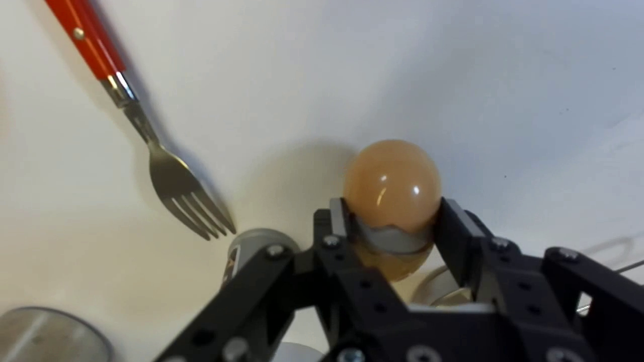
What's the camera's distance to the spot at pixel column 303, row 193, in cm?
20.7 cm
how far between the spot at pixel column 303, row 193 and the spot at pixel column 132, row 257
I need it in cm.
12.2 cm
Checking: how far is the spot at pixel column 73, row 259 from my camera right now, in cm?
23.8 cm
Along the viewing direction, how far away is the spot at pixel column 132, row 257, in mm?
236 mm
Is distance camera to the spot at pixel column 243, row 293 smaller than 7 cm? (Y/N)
N
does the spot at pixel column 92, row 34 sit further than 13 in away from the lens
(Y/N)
N
